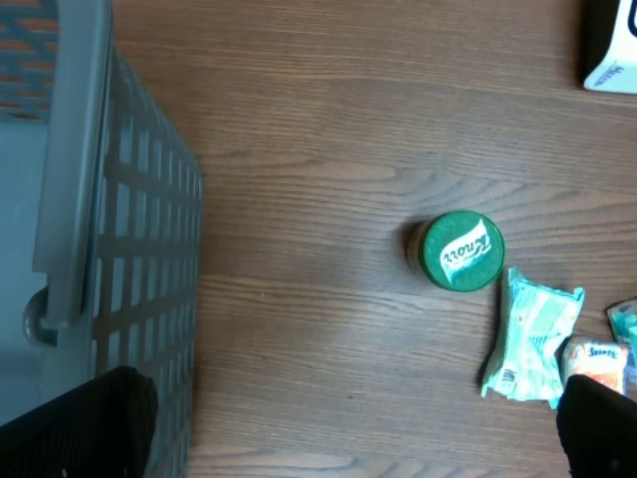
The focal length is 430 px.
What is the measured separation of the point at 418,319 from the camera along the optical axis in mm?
415

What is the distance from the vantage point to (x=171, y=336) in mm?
311

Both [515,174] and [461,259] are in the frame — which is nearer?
[461,259]

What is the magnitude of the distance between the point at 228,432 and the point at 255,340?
91 millimetres

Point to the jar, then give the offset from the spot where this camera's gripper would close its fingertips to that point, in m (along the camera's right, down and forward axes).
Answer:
(459, 250), offset (0.104, -0.025, 0.232)

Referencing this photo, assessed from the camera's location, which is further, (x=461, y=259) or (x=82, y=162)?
(x=461, y=259)

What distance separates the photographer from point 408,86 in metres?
0.425

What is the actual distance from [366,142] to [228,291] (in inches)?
7.81

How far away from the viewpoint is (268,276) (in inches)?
16.71

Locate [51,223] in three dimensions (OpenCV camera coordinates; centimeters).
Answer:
(-9.2, -0.5, 15.6)

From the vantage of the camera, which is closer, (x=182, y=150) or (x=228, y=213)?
(x=182, y=150)

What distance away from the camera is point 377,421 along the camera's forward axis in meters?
0.414

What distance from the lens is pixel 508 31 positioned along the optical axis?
1.386 feet

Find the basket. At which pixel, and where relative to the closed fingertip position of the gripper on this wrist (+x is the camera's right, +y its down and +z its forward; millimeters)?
(59, 199), offset (-96, -48, 61)

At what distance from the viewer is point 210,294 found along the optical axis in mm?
427

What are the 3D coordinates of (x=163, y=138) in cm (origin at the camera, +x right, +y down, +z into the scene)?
(-9.5, -6.2, 27.5)

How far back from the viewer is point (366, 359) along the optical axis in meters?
0.416

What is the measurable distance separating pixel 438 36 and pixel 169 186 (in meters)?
0.309

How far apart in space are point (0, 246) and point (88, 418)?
0.417m
